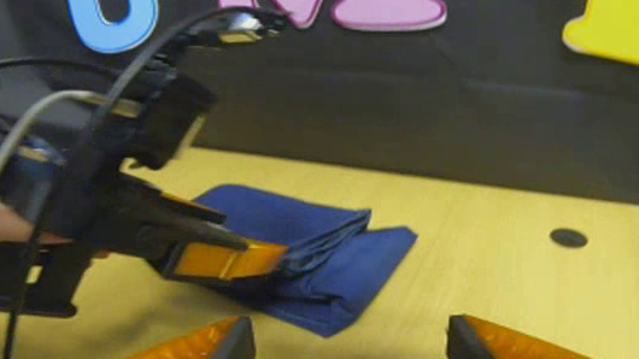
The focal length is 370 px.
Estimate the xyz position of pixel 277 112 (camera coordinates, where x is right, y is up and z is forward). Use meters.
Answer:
(-0.074, 0.133, 0.630)

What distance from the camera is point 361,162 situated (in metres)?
0.635

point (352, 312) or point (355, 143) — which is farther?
point (355, 143)

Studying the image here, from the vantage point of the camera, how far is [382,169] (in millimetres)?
626

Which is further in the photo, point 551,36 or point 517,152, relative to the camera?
point 517,152

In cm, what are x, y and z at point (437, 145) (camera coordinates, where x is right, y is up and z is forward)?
(18.0, 6.2, 54.3)

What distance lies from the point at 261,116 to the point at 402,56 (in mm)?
292

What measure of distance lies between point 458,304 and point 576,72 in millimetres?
364

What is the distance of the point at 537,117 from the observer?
1.421ft

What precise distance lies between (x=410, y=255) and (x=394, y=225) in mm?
75

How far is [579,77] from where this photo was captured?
1.191ft

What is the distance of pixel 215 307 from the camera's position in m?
0.359

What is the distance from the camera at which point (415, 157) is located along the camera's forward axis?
1.902 feet

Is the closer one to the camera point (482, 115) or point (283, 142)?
point (482, 115)

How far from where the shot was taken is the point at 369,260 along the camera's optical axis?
38.9cm

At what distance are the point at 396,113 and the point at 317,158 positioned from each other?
0.189 m

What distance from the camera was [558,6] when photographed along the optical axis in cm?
31.8
